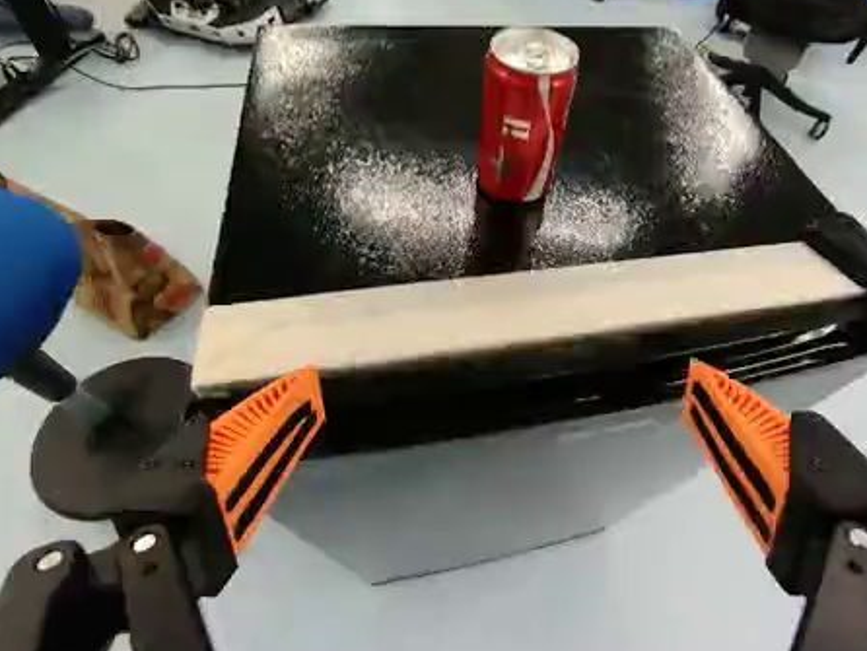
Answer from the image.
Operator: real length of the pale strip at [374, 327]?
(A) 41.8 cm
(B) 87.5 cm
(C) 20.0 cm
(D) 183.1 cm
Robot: A
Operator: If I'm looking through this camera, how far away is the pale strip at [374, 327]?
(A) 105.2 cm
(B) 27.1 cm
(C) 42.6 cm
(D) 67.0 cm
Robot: B
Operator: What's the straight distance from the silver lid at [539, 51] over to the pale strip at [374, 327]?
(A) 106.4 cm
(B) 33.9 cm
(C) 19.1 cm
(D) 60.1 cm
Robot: C
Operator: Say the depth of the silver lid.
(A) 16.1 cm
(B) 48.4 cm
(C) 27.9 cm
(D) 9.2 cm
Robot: C
